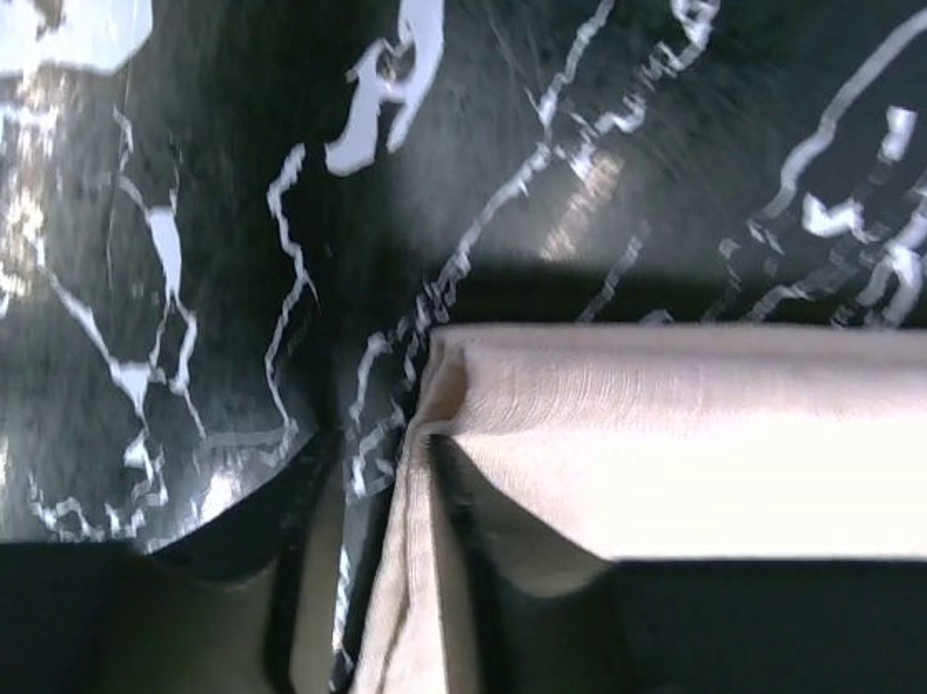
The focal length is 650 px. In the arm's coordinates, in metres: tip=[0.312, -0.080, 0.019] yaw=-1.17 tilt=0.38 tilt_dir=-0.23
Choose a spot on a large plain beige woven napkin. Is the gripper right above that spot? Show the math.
Large plain beige woven napkin: pixel (653, 440)
Spot straight below the gripper: (383, 426)
Error right in the picture ~ 0.060 m
Error up in the picture ~ 0.001 m
Picture right, in the arm's axes = (cos(yaw), sin(yaw)) = (cos(-1.17), sin(-1.17)) = (0.390, -0.921)
Picture up, in the arm's axes = (-sin(yaw), cos(yaw)) = (0.921, 0.390)
Move = error right * picture right + error up * picture up = 0.060 * (0.390, -0.921) + 0.001 * (0.921, 0.390) = (0.024, -0.055) m
Target = tip + move = (0.312, -0.080) + (0.024, -0.055) = (0.336, -0.135) m
Length of the move = sqrt(0.024**2 + (-0.055)**2) = 0.060 m
Lined up (within 0.02 m)? 0.060 >= 0.02, so no
